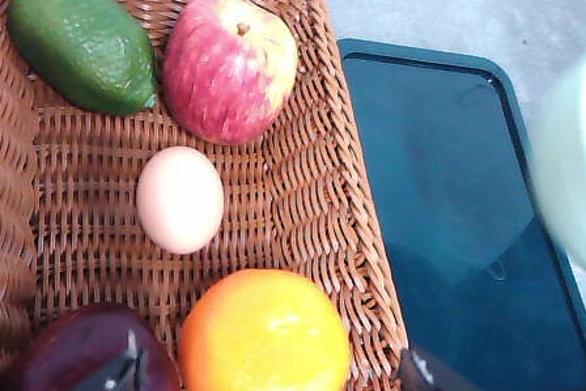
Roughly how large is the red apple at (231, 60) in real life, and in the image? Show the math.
Real size ≈ 7.6 cm
Edge pixels: (195, 133), (258, 6)
Size in pixels = √((258 − 195)² + (133 − 6)²) = 142 px
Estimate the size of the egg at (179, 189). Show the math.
Real size ≈ 5.5 cm
Edge pixels: (179, 147), (179, 254)
Size in pixels = 254 − 147 = 107 px
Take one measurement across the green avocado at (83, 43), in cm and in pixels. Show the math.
Real size ≈ 5.5 cm
Edge pixels: (46, 81), (121, 6)
Size in pixels = √((121 − 46)² + (81 − 6)²) = 106 px
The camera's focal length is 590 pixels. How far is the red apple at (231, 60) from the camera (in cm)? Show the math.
Distance from the camera = focal length × real size / size in pixels = 590 × 7.6 / 142 = 31.6 cm
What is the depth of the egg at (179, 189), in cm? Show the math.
Distance from the camera = focal length × real size / size in pixels = 590 × 5.5 / 107 = 30.3 cm
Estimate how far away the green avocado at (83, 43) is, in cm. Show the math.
Distance from the camera = focal length × real size / size in pixels = 590 × 5.5 / 106 = 30.6 cm
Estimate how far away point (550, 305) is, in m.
0.406
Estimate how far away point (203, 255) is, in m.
0.323
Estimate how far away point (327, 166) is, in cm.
32.7
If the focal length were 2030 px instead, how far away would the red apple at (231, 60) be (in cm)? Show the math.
Distance from the camera = focal length × real size / size in pixels = 2030 × 7.6 / 142 = 108.6 cm
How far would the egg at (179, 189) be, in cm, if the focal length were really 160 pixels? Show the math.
Distance from the camera = focal length × real size / size in pixels = 160 × 5.5 / 107 = 8.2 cm
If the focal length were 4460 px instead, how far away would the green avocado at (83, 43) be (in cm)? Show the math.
Distance from the camera = focal length × real size / size in pixels = 4460 × 5.5 / 106 = 231.4 cm
